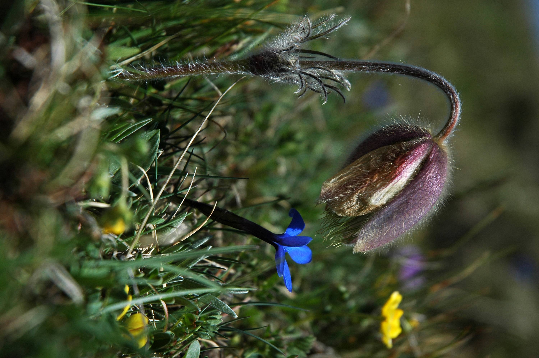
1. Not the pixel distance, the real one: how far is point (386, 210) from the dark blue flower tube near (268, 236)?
2.6 cm
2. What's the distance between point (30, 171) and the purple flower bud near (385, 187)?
6.7 cm
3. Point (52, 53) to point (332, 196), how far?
6.1 cm
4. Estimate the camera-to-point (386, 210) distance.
9.7 cm
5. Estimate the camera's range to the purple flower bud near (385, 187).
9.7 cm
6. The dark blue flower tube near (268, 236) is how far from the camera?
9.3 cm
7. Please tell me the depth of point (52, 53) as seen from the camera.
6.9 cm
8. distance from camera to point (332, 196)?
10.1 cm
